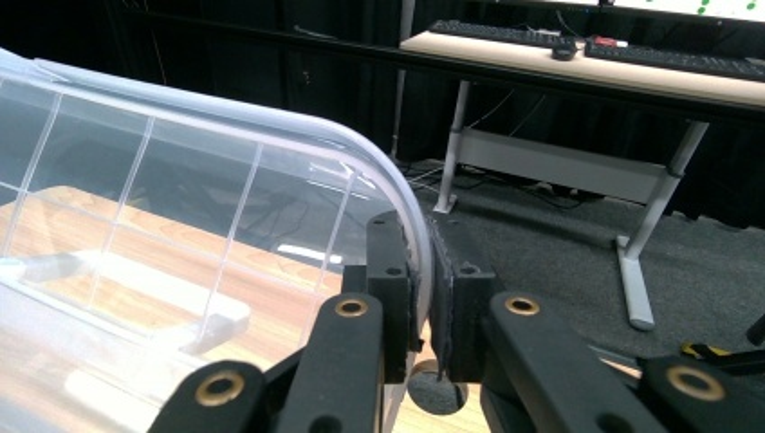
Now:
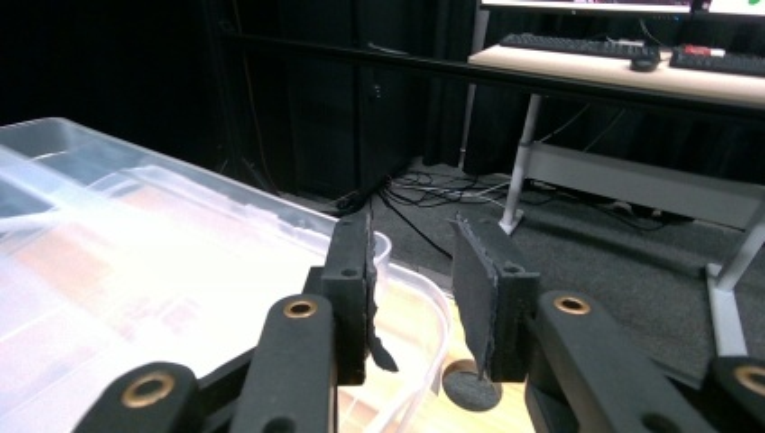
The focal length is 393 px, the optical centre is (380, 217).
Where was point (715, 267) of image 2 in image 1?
[623, 239]
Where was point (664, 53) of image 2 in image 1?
[579, 43]
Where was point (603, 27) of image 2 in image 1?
[523, 17]
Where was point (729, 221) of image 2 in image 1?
[633, 196]
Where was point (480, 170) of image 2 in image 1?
[413, 156]
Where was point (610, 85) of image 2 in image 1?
[537, 73]
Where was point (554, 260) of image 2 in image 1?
[487, 241]
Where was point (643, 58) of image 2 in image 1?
[562, 47]
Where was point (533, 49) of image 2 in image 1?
[461, 36]
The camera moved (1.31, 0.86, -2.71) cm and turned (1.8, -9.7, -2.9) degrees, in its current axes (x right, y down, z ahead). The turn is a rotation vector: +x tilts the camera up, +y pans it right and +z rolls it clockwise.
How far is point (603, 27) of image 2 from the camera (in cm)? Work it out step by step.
In image 1: (523, 17)
Lens distortion: small
Corrected for the turn = (523, 17) rotated by (-1.8, 9.7, 2.9) degrees = (612, 26)
Shift in x = 612 - 603 = 9 px, too small to triangulate
Depth: about 128.1 cm
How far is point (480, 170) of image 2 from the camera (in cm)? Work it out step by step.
In image 1: (413, 156)
Lens distortion: small
Corrected for the turn = (413, 156) rotated by (-1.8, 9.7, 2.9) degrees = (484, 170)
Shift in x = 484 - 480 = 4 px, too small to triangulate
Depth: about 203.9 cm
